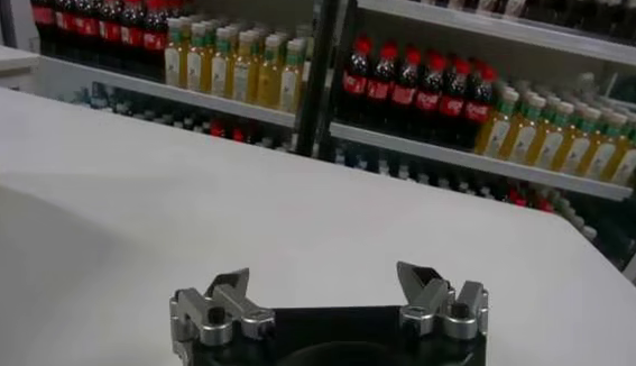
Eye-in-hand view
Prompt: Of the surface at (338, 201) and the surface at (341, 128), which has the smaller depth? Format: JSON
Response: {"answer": "surface at (338, 201)"}

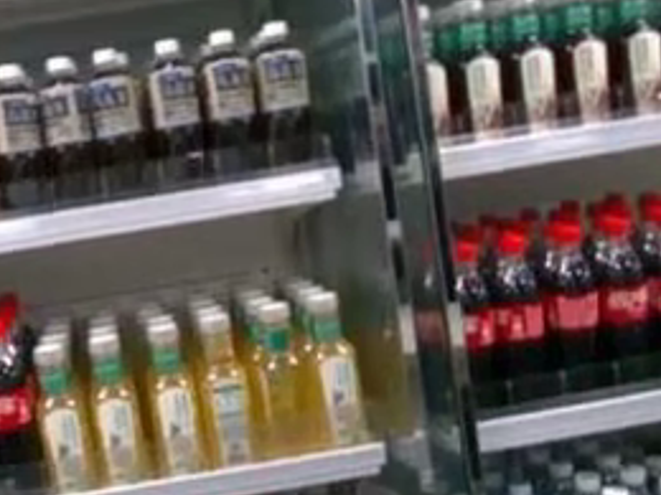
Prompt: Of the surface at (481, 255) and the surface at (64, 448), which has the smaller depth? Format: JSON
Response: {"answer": "surface at (64, 448)"}

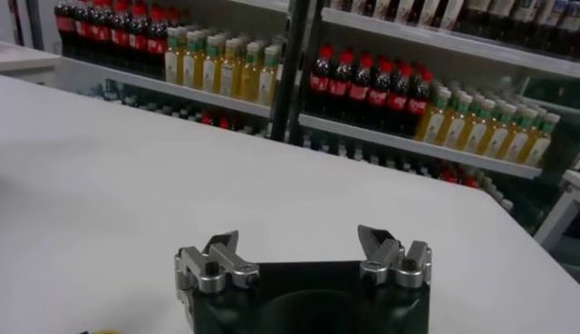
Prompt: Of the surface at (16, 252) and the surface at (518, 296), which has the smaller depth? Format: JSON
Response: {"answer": "surface at (16, 252)"}

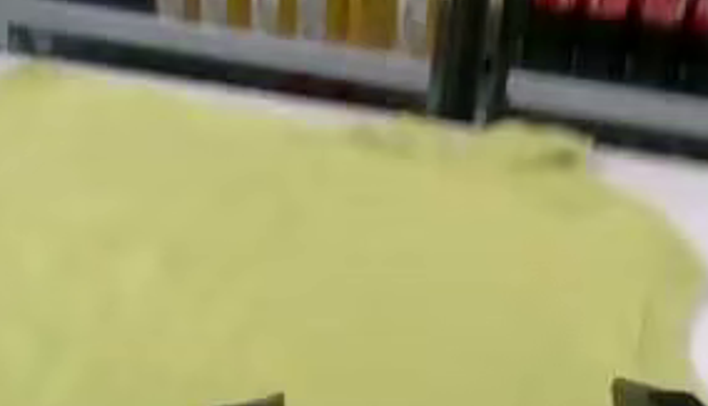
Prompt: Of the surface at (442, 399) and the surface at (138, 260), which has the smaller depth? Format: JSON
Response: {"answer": "surface at (442, 399)"}

